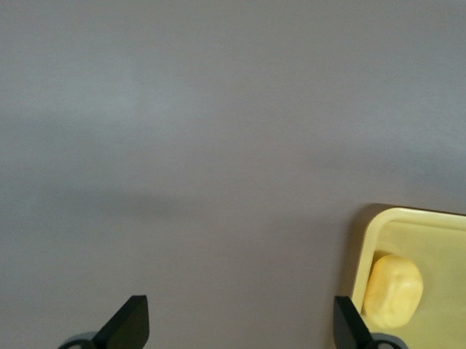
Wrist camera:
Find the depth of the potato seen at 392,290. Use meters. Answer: The camera is 0.380 m from the potato seen at 392,290.
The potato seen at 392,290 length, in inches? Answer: Approximately 3.6 in.
